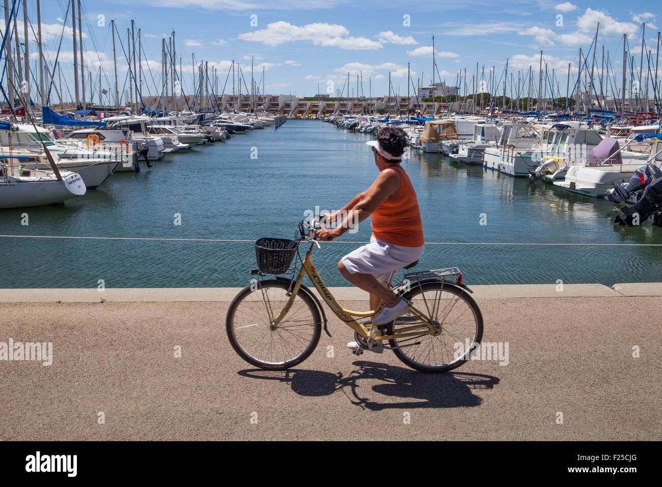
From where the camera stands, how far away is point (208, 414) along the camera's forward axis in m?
4.14

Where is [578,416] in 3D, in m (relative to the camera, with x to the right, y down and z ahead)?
(1.63, 1.14, 4.18)

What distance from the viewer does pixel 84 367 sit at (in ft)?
15.8

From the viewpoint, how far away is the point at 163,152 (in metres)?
46.8

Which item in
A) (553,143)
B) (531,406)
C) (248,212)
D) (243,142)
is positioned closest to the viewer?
(531,406)

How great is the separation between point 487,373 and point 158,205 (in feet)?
73.5

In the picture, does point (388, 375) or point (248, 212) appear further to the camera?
point (248, 212)

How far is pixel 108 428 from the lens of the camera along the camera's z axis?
156 inches

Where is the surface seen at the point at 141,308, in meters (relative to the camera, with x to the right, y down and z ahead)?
(-1.85, 0.64, 6.21)

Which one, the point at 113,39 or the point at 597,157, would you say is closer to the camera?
the point at 597,157

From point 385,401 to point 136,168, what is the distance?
1395 inches

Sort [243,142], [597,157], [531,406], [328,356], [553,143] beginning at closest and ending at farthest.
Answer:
[531,406], [328,356], [597,157], [553,143], [243,142]

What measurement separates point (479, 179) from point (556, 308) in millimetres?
32128

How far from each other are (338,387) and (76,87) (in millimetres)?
50009

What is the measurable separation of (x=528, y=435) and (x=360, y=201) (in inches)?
76.6

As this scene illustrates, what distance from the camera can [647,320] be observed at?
599 centimetres

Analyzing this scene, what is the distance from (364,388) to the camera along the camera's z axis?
15.2 feet

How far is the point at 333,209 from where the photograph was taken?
79.8 feet

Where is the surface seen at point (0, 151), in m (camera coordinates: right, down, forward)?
(-12.79, -3.55, 24.50)

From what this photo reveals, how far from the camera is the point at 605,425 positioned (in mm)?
4074

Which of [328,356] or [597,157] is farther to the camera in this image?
[597,157]

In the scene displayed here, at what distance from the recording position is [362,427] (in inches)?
160

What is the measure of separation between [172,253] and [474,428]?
11770 millimetres
